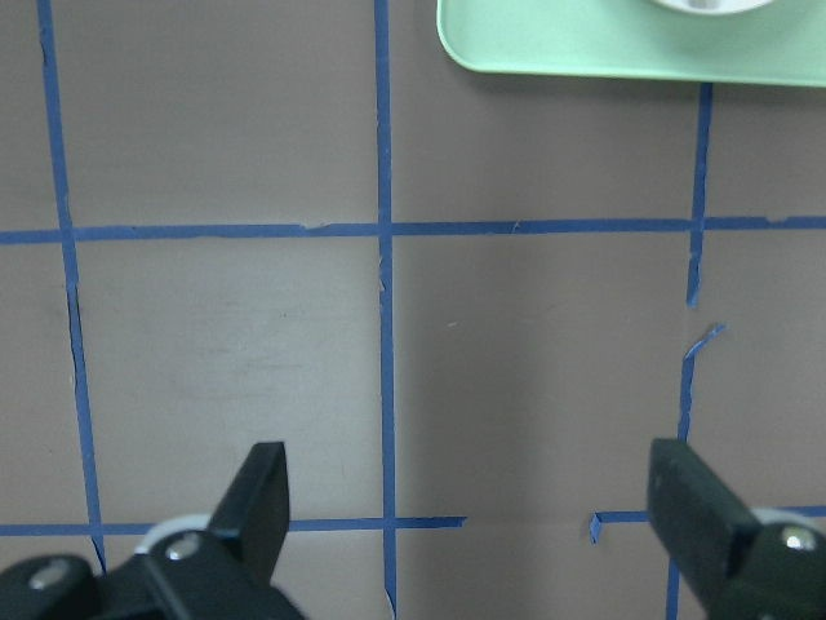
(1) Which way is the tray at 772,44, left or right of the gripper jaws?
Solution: right
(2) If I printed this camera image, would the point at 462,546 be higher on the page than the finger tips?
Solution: no
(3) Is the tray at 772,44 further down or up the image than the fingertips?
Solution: up
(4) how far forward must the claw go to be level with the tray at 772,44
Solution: approx. 12.8 in
